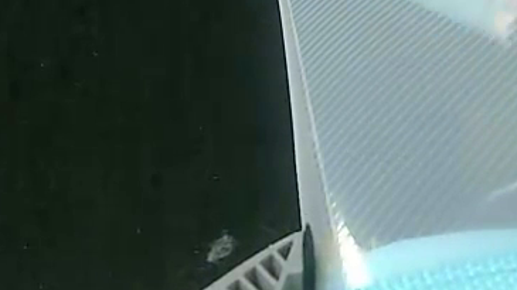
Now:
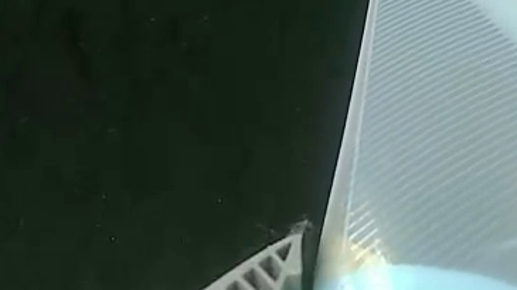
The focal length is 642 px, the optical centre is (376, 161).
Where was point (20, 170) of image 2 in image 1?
out of view
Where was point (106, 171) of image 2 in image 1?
[23, 222]
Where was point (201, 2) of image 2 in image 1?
[88, 38]
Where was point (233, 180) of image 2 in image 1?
[148, 208]
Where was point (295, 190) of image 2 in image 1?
[212, 207]
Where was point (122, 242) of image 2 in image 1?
[50, 288]
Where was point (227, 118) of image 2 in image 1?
[132, 148]
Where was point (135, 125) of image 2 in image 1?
[43, 171]
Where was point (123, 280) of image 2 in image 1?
out of view
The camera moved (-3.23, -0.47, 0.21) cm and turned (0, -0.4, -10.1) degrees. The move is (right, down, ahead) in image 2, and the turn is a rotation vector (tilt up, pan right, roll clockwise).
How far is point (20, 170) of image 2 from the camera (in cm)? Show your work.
Match in image 1: out of view, so can't triangulate
Estimated depth: about 24.6 cm
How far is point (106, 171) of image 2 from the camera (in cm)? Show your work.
Match in image 1: (23, 222)
Lens distortion: small
Corrected for the turn = (23, 222) rotated by (0, 0.4, 10.1) degrees = (24, 160)
Disparity in x = 24 - 106 = -82 px
Pixels from centre = 24 - 376 = -352 px
Depth = (focal length * move right - pixels from centre * move ahead) / disparity = (642 * (-3.23) - (-352) * 0.21) / (-82) = (-2073.66 - (-73.92)) / (-82) = -1999.74 / (-82) = 24.4 cm
